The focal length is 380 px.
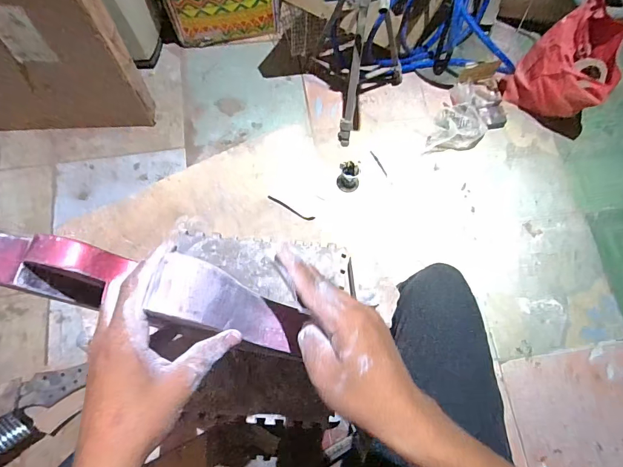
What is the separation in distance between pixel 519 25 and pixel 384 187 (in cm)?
72.8

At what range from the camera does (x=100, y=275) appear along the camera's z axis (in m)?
0.307

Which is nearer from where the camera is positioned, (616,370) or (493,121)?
(616,370)

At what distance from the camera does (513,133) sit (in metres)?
1.243

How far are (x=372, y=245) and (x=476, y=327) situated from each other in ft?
2.097

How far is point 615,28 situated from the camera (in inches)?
41.86

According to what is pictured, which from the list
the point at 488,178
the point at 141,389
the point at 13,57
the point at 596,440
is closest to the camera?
the point at 141,389

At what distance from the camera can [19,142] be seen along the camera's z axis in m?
1.234

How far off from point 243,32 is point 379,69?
47.2cm

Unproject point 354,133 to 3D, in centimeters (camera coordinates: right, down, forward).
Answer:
(14.0, -31.8, 125.5)

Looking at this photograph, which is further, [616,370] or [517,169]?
[517,169]

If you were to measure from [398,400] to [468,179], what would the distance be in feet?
3.509

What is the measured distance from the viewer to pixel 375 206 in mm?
1184

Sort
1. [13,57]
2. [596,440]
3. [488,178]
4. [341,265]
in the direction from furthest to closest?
[488,178], [13,57], [596,440], [341,265]

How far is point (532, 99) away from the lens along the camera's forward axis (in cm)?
120.9

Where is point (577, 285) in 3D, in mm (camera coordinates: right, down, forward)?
(772, 152, 1076)

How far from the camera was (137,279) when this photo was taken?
0.900 ft

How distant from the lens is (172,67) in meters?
1.326

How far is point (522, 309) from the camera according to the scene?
1059mm

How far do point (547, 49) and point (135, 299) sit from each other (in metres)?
1.293

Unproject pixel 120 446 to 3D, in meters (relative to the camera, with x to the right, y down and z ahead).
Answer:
(-0.123, 0.138, 0.240)

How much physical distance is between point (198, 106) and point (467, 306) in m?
1.082

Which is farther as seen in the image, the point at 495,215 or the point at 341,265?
the point at 495,215
